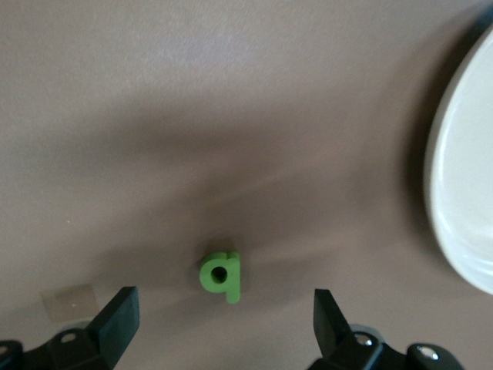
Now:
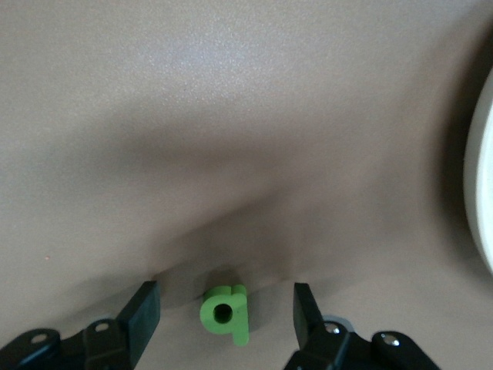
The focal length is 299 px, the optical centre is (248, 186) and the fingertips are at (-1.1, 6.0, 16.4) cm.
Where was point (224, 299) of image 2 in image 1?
[220, 262]
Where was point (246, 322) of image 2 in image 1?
[239, 284]
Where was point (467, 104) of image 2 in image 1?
[430, 108]
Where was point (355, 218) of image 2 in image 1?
[334, 199]
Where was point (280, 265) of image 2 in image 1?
[269, 236]
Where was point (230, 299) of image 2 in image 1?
[226, 263]
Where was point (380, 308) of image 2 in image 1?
[352, 278]
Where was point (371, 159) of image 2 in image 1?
[350, 149]
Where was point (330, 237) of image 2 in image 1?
[313, 214]
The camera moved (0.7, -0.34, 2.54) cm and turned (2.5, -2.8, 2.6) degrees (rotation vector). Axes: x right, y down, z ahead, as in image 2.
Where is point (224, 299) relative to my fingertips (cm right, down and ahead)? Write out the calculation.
In image 1: (220, 262)
Lens distortion: small
Without the rotation = (220, 262) rotated by (-2.5, 2.8, -2.6) degrees = (238, 277)
Shift in y = 277 - 299 = -22 px
Pixels from centre = 277 - 186 = 91 px
Depth = (focal length * move down - pixels from centre * move ahead) / shift = (299 * (-0.34) - 91 * 2.54) / (-22) = (-101.66 - 231.14) / (-22) = -332.8 / (-22) = 15.1 cm
Right of the camera = (x - centre x) * depth / focal length = (224 - 248) * 15.1 / 299 = -1.2 cm
Down from the camera = (y - centre y) * depth / focal length = (299 - 186) * 15.1 / 299 = 5.7 cm
From the fingertips = (right, down, depth) - fingertips = (-1.2, 5.7, 15.1) - (-1.1, 6.0, 16.4) = (-0.1, -0.3, -1.3) cm
Between the fingers? yes
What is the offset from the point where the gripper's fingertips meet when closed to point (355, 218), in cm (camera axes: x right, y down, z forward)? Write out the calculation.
In image 1: (334, 199)
Lens distortion: small
Without the rotation = (334, 199) rotated by (-2.5, 2.8, -2.6) degrees = (351, 208)
Shift in y = 208 - 218 = -10 px
Pixels from centre = 208 - 186 = 22 px
Depth = (focal length * move down - pixels from centre * move ahead) / shift = (299 * (-0.34) - 22 * 2.54) / (-10) = (-101.66 - 55.88) / (-10) = -157.54 / (-10) = 15.8 cm
Right of the camera = (x - centre x) * depth / focal length = (355 - 248) * 15.8 / 299 = 5.7 cm
Down from the camera = (y - centre y) * depth / focal length = (218 - 186) * 15.8 / 299 = 1.7 cm
From the fingertips = (right, down, depth) - fingertips = (5.7, 1.7, 15.8) - (-1.1, 6.0, 16.4) = (6.8, -4.3, -0.6) cm
Between the fingers? no
